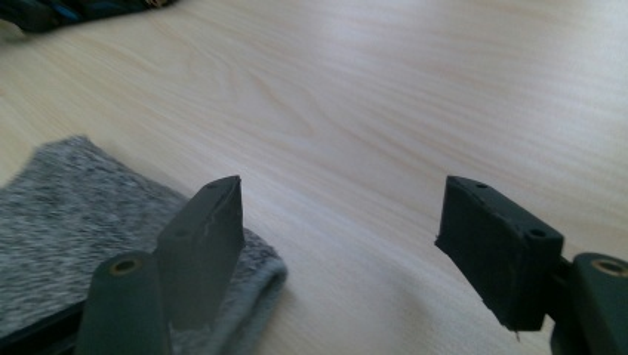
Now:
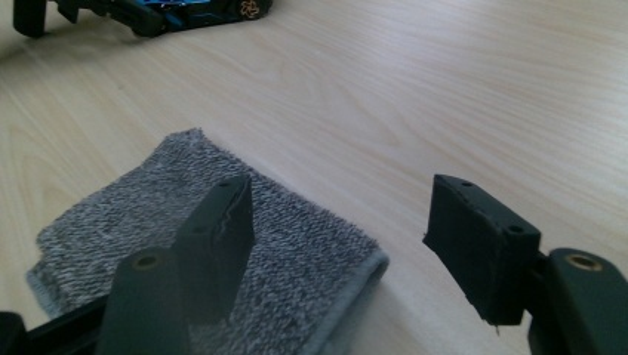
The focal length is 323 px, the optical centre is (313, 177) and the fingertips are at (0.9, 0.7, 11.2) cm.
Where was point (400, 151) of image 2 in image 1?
[313, 141]
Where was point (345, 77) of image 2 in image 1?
[259, 65]
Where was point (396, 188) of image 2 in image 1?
[308, 183]
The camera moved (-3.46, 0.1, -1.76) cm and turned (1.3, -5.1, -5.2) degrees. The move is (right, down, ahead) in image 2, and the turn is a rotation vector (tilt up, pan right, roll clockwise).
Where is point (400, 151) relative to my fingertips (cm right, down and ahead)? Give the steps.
Match in image 1: (313, 141)
Lens distortion: small
Without the rotation = (313, 141) rotated by (-1.3, 5.1, 5.2) degrees = (345, 150)
Shift in x = 345 - 400 = -55 px
Pixels from centre = 345 - 313 = 32 px
Depth = (focal length × move right - pixels from centre × move ahead) / shift = (323 × (-3.46) - 32 × (-1.76)) / (-55) = (-1117.58 - (-56.32)) / (-55) = -1061.26 / (-55) = 19.3 cm
Right of the camera = (x - centre x) × depth / focal length = (400 - 313) × 19.3 / 323 = 5.2 cm
Down from the camera = (y - centre y) × depth / focal length = (151 - 177) × 19.3 / 323 = -1.6 cm
From the fingertips = (right, down, depth) - fingertips = (5.2, -1.6, 19.3) - (0.9, 0.7, 11.2) = (4.3, -2.3, 8.1) cm
Is that point where the fingertips would close? no
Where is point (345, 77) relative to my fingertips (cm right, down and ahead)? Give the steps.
Match in image 1: (259, 65)
Lens distortion: small
Without the rotation = (259, 65) rotated by (-1.3, 5.1, 5.2) degrees = (298, 71)
Shift in x = 298 - 345 = -47 px
Pixels from centre = 298 - 313 = -15 px
Depth = (focal length × move right - pixels from centre × move ahead) / shift = (323 × (-3.46) - (-15) × (-1.76)) / (-47) = (-1117.58 - 26.4) / (-47) = -1143.98 / (-47) = 24.3 cm
Right of the camera = (x - centre x) × depth / focal length = (345 - 313) × 24.3 / 323 = 2.4 cm
Down from the camera = (y - centre y) × depth / focal length = (77 - 177) × 24.3 / 323 = -7.5 cm
From the fingertips = (right, down, depth) - fingertips = (2.4, -7.5, 24.3) - (0.9, 0.7, 11.2) = (1.5, -8.2, 13.1) cm
Is that point where the fingertips would close? no
